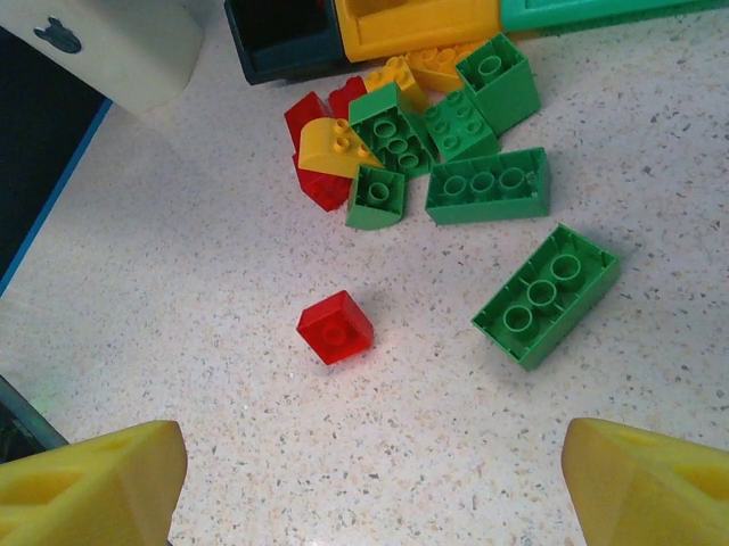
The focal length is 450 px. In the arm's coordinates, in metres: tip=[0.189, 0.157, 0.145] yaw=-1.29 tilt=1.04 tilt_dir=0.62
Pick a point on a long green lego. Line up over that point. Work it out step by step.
Long green lego: pixel (547, 296)
Going straight down, the gripper lands at: (526, 477)
Error right in the picture ≈ 0.027 m
Error up in the picture ≈ 0.078 m
Picture right, in the arm's axes = (cos(yaw), sin(yaw)) = (cos(-1.29), sin(-1.29)) = (0.277, -0.961)
Picture up, in the arm's axes = (-sin(yaw), cos(yaw)) = (0.961, 0.277)
Move = error right × picture right + error up × picture up = 0.027 × (0.277, -0.961) + 0.078 × (0.961, 0.277) = (0.082, -0.004) m
Target = tip + move = (0.189, 0.157) + (0.082, -0.004) = (0.271, 0.153) m
Length of the move = √(0.082² + (-0.004)²) = 0.082 m
Lined up already (within 0.02 m)? 0.082 ≥ 0.02, so no
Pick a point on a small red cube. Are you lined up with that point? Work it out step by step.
Small red cube: pixel (335, 327)
Going straight down, the gripper lands at: (526, 477)
Error right in the picture ≈ -0.085 m
Error up in the picture ≈ 0.081 m
Picture right, in the arm's axes = (cos(yaw), sin(yaw)) = (cos(-1.29), sin(-1.29)) = (0.277, -0.961)
Picture up, in the arm's axes = (-sin(yaw), cos(yaw)) = (0.961, 0.277)
Move = error right × picture right + error up × picture up = -0.085 × (0.277, -0.961) + 0.081 × (0.961, 0.277) = (0.054, 0.104) m
Target = tip + move = (0.189, 0.157) + (0.054, 0.104) = (0.243, 0.261) m
Length of the move = √(0.054² + 0.104²) = 0.117 m
Lined up (within 0.02 m)? 0.117 ≥ 0.02, so no
